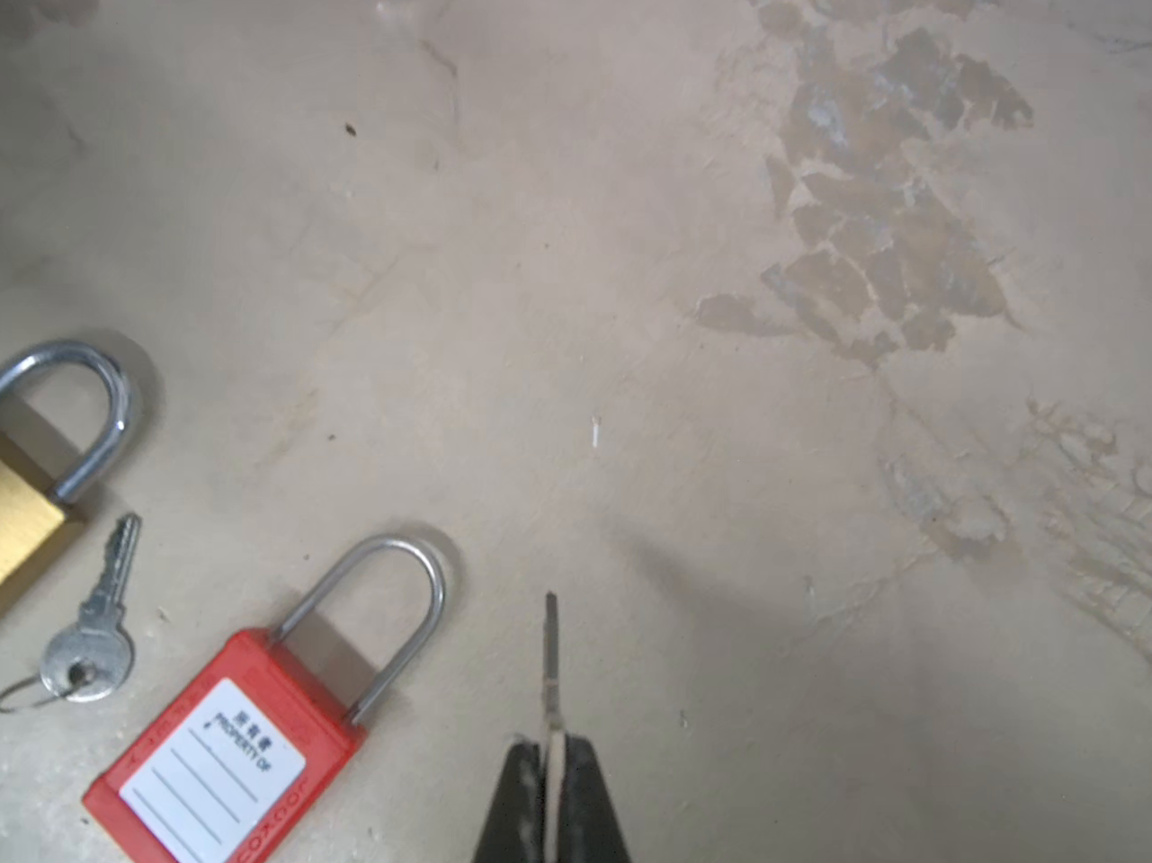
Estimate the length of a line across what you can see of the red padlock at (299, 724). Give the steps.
Actual span ≈ 3.8 cm
Opposite edges: (220, 650), (343, 766)
Span in the image = sqrt((343 - 220)^2 + (766 - 650)^2) = 169 px
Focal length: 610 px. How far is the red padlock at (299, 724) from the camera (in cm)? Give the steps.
Depth = focal length * actual span / span in the image = 610 * 3.8 / 169 = 13.7 cm
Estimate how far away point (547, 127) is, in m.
0.212
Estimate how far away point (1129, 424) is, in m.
0.213
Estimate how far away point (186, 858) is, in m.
0.131
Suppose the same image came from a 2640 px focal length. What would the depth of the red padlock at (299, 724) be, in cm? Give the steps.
Depth = focal length * actual span / span in the image = 2640 * 3.8 / 169 = 59.4 cm
